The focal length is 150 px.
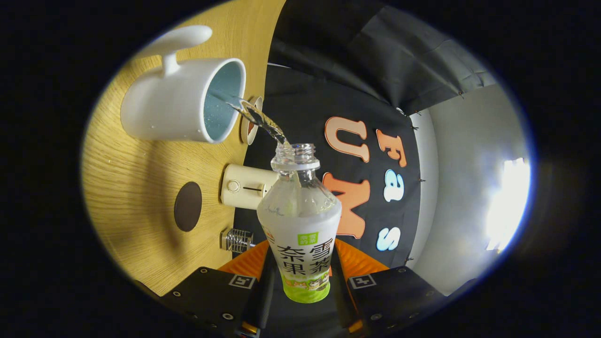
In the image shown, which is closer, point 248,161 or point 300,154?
point 300,154

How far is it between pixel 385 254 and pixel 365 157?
2.514 ft

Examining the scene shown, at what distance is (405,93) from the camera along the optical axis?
39.55 inches

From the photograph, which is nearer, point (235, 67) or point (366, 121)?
point (235, 67)

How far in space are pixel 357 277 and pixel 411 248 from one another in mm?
1425

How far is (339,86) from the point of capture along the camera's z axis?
97.0 centimetres

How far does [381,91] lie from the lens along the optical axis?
1026 millimetres

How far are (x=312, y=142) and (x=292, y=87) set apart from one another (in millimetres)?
469

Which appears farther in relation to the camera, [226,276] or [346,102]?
[346,102]

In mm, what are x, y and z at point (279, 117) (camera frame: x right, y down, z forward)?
(-130, -350, 763)

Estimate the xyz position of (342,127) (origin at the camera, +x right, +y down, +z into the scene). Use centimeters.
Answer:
(23.8, -33.2, 88.0)

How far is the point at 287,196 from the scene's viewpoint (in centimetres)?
9.0

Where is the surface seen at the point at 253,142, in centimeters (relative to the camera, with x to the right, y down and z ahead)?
(-23.7, -17.3, 68.7)

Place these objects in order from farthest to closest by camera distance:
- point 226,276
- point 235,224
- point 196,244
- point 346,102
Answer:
point 346,102
point 235,224
point 196,244
point 226,276

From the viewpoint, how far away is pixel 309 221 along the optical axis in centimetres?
8.1

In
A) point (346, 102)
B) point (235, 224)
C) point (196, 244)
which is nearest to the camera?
point (196, 244)

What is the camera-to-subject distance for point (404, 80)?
0.836 m

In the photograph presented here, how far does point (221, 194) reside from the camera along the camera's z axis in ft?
1.159

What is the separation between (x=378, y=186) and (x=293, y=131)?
62.3 centimetres

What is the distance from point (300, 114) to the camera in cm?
80.7

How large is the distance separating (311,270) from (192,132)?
13.2cm

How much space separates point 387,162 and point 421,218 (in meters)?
0.839

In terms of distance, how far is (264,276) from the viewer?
7.9cm
